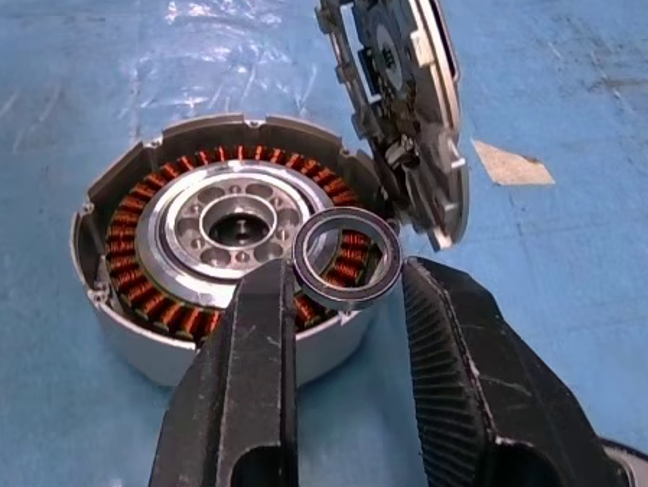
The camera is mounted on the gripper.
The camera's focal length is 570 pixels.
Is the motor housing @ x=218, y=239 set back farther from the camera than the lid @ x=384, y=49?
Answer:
yep
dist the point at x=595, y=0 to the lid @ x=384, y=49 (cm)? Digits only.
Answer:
27.8
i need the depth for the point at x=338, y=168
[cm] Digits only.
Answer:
18.7
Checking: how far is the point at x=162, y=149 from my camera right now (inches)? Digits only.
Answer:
7.2
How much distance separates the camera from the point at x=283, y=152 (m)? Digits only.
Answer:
0.191
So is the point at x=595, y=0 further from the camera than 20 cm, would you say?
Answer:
yep
